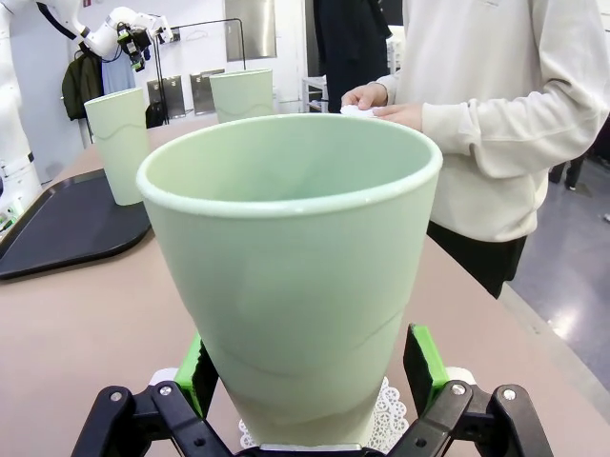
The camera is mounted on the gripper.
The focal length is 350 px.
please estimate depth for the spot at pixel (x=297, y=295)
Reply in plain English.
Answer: The spot at pixel (x=297, y=295) sits about 6.7 cm away.
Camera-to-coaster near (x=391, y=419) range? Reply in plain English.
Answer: Its depth is about 17.7 cm.
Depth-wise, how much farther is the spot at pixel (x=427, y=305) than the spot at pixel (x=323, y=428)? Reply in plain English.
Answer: It's 15.5 cm farther away.
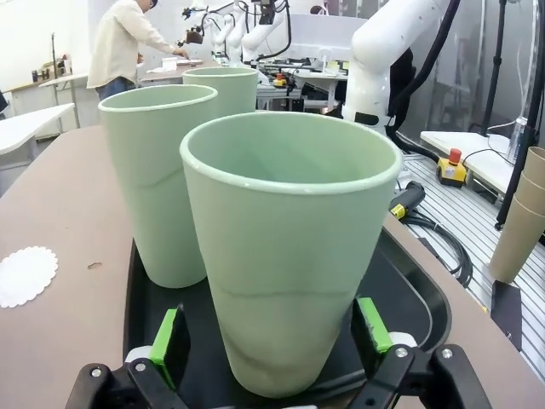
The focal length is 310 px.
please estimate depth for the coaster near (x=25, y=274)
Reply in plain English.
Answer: The coaster near (x=25, y=274) sits about 24.9 cm away.
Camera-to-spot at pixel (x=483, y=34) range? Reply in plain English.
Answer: Its depth is about 213.8 cm.
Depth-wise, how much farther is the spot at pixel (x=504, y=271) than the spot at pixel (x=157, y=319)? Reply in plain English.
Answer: It's 21.8 cm farther away.
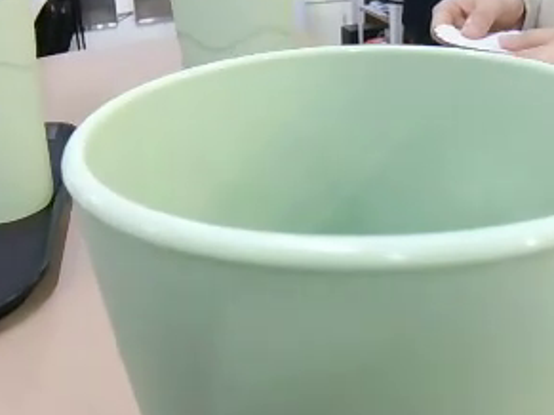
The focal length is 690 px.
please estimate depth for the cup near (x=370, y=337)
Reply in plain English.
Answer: The cup near (x=370, y=337) sits about 5.9 cm away.
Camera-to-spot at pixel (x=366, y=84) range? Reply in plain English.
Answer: Its depth is about 11.9 cm.
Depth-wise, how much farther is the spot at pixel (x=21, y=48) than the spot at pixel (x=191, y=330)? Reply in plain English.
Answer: It's 37.3 cm farther away.
